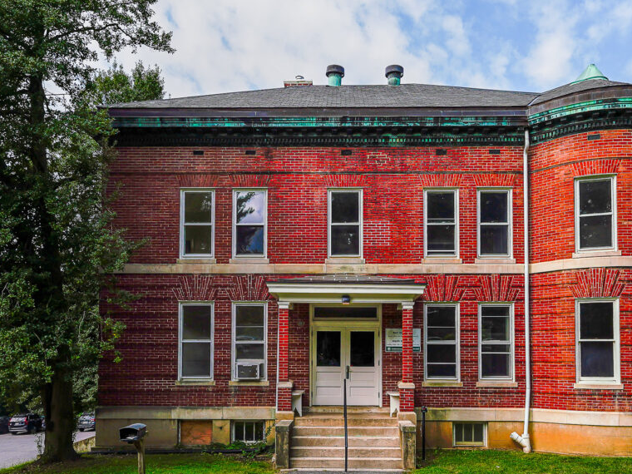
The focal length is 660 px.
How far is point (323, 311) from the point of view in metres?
16.4

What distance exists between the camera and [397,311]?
1605cm

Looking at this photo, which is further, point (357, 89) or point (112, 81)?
point (112, 81)

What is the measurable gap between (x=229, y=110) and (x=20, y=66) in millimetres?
4834

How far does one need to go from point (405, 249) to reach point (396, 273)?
64 centimetres

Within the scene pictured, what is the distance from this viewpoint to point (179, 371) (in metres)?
16.2

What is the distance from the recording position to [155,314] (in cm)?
1635

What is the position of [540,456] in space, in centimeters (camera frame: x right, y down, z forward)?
(486, 475, 1400)

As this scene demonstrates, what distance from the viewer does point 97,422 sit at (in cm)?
1614

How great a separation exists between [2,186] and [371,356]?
892cm

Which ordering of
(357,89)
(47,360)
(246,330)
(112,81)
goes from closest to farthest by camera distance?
(47,360)
(246,330)
(357,89)
(112,81)

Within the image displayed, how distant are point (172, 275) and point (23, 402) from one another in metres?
4.21

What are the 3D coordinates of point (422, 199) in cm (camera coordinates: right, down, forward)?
(262, -94, 1622)

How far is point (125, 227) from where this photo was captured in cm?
1660

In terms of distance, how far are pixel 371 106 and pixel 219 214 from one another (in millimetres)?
4595

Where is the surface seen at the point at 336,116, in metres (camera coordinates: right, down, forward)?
(0.50, -2.93, 16.05)

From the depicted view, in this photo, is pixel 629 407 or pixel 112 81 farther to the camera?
pixel 112 81

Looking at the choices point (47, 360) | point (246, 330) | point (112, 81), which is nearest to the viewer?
point (47, 360)

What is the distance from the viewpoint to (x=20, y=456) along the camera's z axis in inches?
906

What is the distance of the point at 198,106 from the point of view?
16826 mm

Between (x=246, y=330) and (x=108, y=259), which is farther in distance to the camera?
(x=246, y=330)

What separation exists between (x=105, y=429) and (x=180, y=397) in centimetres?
191

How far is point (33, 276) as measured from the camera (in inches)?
530
